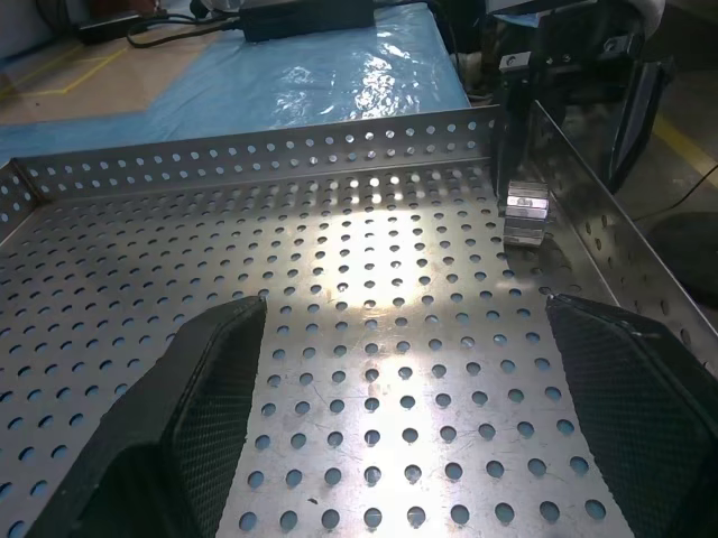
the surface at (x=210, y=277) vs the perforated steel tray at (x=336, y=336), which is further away The surface at (x=210, y=277).
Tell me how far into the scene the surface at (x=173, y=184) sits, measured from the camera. About 34.8 centimetres.
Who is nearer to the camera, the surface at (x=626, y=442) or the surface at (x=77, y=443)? The surface at (x=626, y=442).
